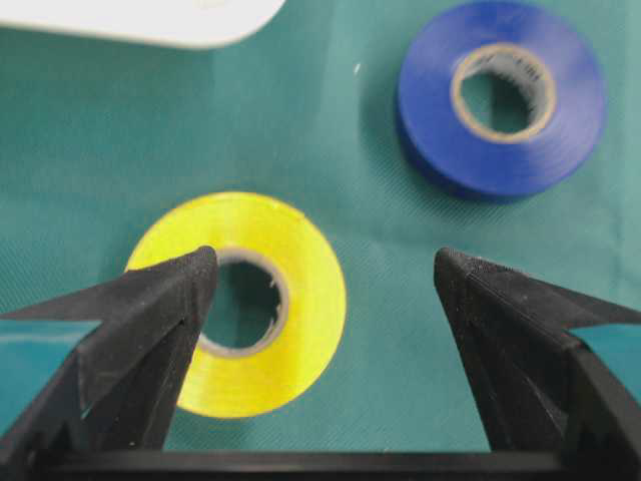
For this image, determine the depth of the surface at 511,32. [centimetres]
23.0 cm, roughly.
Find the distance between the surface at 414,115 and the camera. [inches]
Roughly 8.8 in from the viewpoint.
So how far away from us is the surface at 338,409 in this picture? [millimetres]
I'd say 220 mm.
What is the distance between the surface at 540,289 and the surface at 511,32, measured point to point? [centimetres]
Looks like 14.2 cm.
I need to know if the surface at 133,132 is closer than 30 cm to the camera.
yes
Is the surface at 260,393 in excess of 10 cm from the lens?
yes
